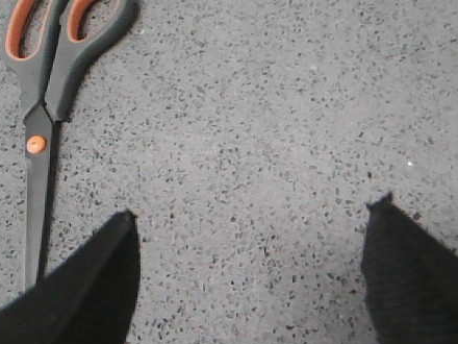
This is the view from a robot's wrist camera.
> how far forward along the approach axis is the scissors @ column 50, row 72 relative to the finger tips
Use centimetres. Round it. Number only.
19
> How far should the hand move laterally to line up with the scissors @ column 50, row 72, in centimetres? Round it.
left 12
